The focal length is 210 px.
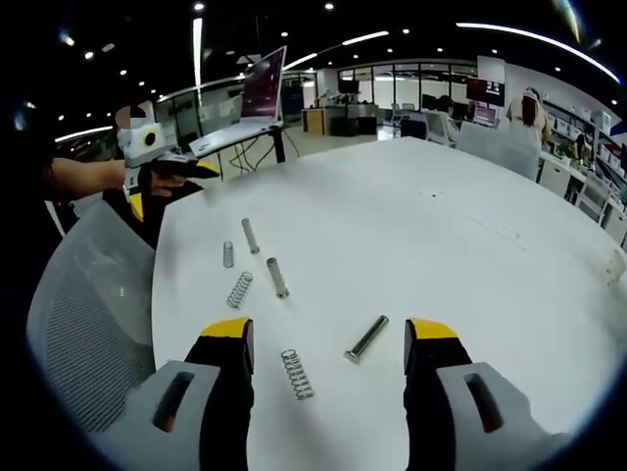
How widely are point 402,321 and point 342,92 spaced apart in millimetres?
5172

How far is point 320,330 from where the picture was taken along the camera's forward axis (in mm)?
202

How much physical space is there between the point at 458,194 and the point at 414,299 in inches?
13.62

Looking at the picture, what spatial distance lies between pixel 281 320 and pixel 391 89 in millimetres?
6518

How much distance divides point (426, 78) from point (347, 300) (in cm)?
644.2

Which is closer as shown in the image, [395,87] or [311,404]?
[311,404]

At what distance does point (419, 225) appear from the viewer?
0.336m

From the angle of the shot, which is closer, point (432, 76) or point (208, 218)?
point (208, 218)

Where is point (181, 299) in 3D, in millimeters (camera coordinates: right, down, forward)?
(-200, 97, 238)

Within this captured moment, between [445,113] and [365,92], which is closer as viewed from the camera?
[445,113]

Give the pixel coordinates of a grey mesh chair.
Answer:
[78, 324]

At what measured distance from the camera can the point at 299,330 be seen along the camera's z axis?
20.3 cm

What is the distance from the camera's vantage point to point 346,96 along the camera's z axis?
14.672ft

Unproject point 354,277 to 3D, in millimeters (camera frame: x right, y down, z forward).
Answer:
(41, 57, 259)

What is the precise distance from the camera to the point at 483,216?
0.341 m

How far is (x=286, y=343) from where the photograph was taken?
190 mm

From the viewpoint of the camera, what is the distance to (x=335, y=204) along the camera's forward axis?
1.368ft

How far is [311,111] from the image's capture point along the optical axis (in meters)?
4.669
